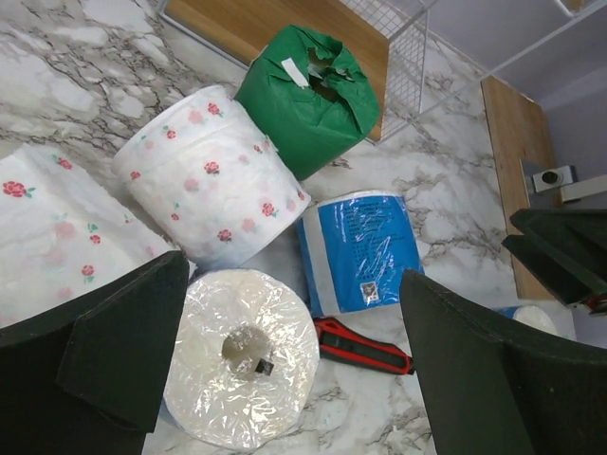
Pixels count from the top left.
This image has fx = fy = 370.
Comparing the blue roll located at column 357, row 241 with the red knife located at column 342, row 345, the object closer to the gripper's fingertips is the blue roll.
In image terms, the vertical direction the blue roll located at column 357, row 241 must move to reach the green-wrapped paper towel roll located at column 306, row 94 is up.
